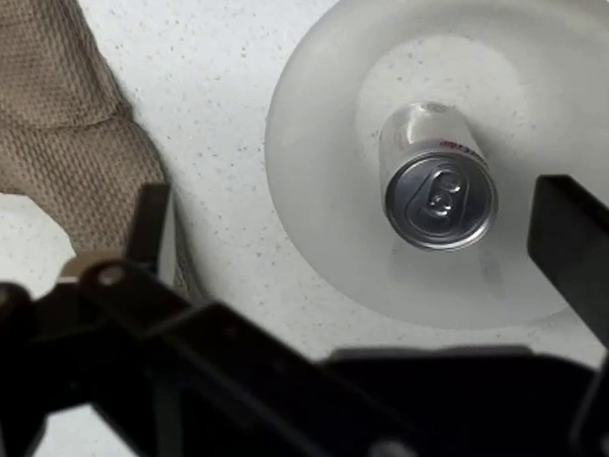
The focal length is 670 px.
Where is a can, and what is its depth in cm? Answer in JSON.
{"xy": [438, 189], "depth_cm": 32.7}
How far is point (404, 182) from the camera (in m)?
0.33
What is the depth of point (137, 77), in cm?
45.8
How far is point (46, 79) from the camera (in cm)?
44.4
